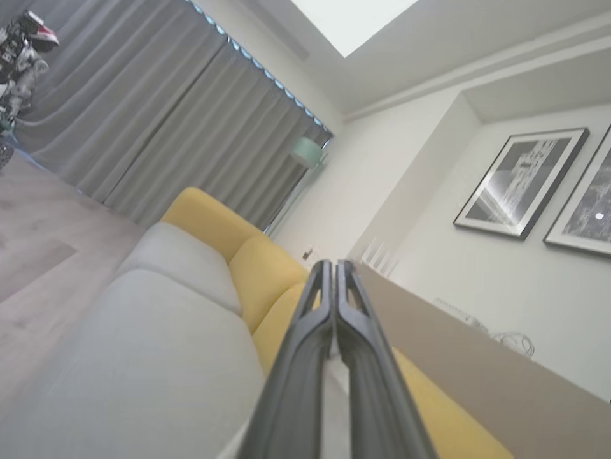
For this image, determine the depth of the yellow back cushions at <266, 274>.
(1) 3.42m (2) 1.69m
(2)
Distance from camera to the surface at <497, 176> minus distance to the surface at <146, 369>: what is it?
(1) 0.89m (2) 0.44m
(1)
Check which of the surface at <230, 182> and the surface at <191, 196> is farther from the camera.
(1) the surface at <230, 182> (2) the surface at <191, 196>
(1)
Does the surface at <603, 34> appear deeper in the image than the surface at <140, 36>?
(1) No (2) Yes
(1)
Report the point-to-point distance between the yellow back cushions at <266, 274> and the surface at <140, 36>.
(1) 1.40m (2) 2.55m
(2)
